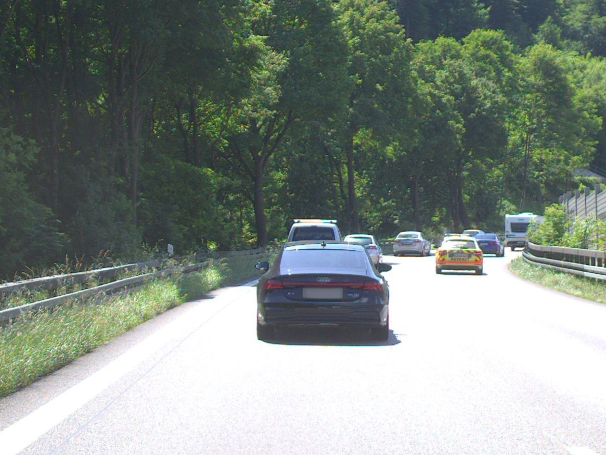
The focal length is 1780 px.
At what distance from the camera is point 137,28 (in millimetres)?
59444

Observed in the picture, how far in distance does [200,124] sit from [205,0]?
2140 cm

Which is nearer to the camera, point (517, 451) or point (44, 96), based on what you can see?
point (517, 451)

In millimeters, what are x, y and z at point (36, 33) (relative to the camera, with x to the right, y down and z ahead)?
(-8670, -6242, 58124)

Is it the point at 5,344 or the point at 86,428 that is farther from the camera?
the point at 5,344

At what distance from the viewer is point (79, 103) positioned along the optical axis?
6876cm

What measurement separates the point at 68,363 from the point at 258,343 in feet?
16.1

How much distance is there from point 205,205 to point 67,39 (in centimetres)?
893

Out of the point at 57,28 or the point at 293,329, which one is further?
the point at 57,28

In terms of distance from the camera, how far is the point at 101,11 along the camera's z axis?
61.5 metres

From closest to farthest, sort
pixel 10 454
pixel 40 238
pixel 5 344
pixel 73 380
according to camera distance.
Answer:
1. pixel 10 454
2. pixel 5 344
3. pixel 73 380
4. pixel 40 238

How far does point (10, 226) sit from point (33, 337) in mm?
27491

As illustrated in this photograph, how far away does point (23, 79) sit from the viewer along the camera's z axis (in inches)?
2239

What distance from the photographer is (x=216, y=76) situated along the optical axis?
237ft

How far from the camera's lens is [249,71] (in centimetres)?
7004

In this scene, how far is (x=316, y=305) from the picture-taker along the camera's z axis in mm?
23830

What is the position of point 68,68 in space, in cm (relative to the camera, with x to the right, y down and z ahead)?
(-755, -508, 5765)

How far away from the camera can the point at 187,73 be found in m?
73.7

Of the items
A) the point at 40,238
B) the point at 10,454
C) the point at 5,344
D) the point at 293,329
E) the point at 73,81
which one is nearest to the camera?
the point at 10,454

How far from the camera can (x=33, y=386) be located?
17284 millimetres

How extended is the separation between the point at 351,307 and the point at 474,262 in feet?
143

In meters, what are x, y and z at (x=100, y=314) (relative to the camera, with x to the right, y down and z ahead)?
(-2.56, 1.10, 22.65)

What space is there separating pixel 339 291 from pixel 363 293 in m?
0.33
